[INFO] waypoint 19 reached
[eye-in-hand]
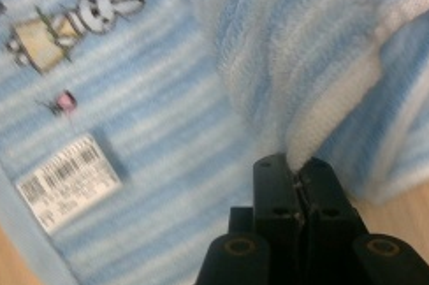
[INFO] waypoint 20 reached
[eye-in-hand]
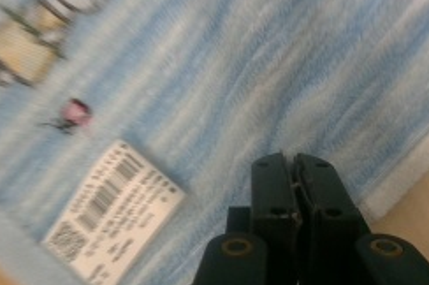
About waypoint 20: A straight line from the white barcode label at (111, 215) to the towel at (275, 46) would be 0.07 metres long.
